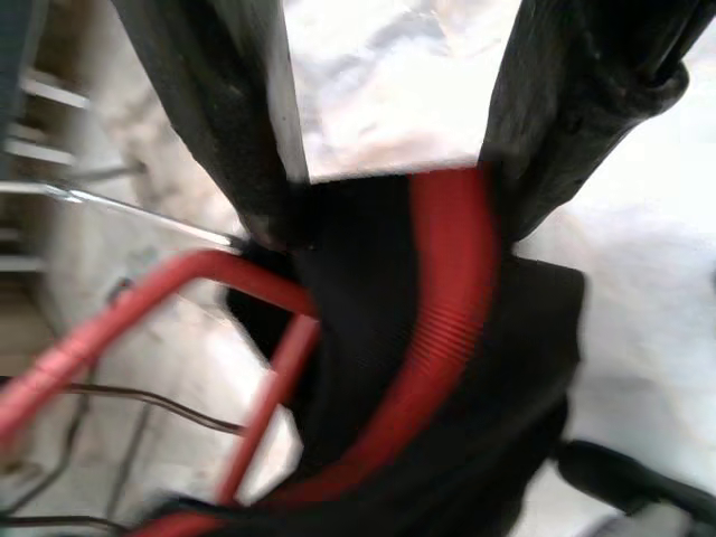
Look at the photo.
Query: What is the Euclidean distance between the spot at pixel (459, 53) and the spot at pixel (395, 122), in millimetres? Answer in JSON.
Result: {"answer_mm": 154}
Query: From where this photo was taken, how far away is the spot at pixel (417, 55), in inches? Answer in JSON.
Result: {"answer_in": 31.1}
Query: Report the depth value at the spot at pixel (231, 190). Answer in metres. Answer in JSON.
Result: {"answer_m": 0.072}
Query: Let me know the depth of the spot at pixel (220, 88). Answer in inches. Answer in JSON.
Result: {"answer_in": 2.2}
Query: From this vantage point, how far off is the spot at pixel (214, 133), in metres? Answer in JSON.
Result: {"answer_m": 0.061}
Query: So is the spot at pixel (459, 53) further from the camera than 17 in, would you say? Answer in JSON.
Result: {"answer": true}
